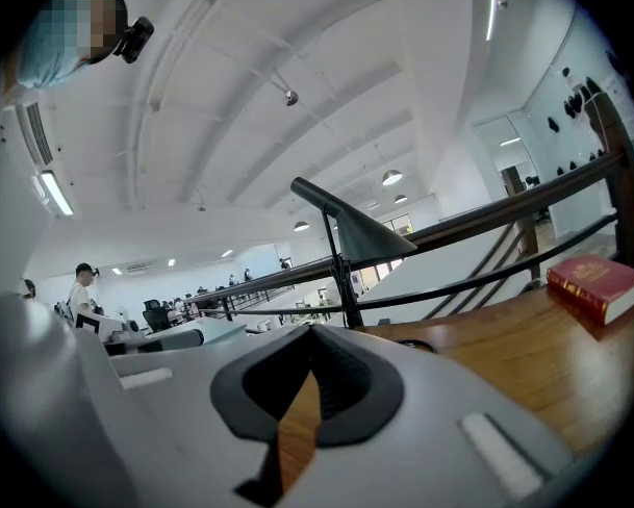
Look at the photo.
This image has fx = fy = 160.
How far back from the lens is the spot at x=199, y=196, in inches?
Roughly 137.2 inches from the viewpoint.
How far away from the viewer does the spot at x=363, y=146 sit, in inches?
I'd say 148.8 inches.
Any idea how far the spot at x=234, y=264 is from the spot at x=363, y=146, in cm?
Close to 597.2 centimeters.
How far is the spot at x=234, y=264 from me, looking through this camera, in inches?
Estimated at 223.4 inches.
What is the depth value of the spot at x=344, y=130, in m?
Somewhere near 3.241 meters.
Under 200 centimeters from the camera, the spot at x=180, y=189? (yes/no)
No.
